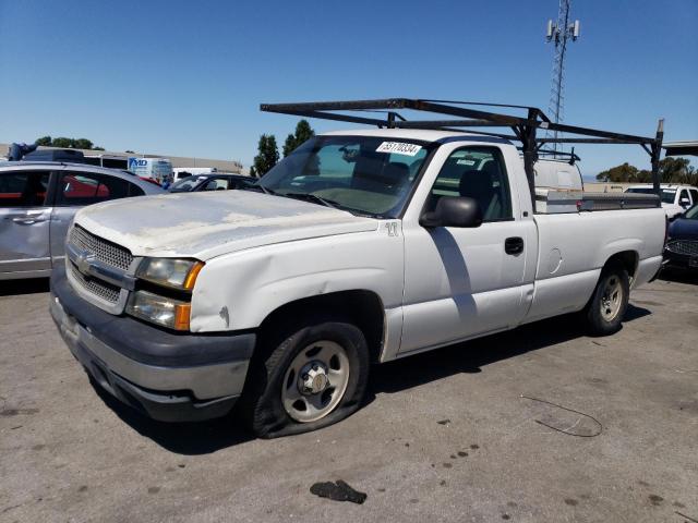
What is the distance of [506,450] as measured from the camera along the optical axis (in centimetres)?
361

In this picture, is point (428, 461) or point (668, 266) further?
point (668, 266)

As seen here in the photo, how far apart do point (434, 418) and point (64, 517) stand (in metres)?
2.23

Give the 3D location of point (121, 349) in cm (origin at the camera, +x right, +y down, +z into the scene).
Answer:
(-114, 44, 303)

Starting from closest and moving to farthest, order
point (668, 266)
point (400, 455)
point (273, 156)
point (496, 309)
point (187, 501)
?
point (187, 501), point (400, 455), point (496, 309), point (668, 266), point (273, 156)

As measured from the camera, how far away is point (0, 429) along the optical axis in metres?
3.54

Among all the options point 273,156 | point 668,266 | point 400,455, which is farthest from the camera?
point 273,156

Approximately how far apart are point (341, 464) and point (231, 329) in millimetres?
981

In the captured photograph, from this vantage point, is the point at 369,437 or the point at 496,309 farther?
the point at 496,309

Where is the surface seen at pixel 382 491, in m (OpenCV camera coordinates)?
(0.17, 1.17, 3.08)

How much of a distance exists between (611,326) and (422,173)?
337cm

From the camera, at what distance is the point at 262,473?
10.4 ft

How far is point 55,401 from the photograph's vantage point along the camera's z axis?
3951 mm

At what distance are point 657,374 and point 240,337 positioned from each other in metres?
3.92

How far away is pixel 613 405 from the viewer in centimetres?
443

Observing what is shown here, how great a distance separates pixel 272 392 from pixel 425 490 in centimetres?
98

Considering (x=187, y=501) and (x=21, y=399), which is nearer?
(x=187, y=501)

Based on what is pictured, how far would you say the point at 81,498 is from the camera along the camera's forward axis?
9.49 ft

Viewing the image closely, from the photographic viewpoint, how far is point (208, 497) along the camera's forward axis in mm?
2947

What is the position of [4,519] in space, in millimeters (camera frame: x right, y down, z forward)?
(-1541, 1155, 2713)

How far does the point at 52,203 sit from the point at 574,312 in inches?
228

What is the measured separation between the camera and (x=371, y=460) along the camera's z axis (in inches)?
133

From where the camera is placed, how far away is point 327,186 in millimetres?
4430
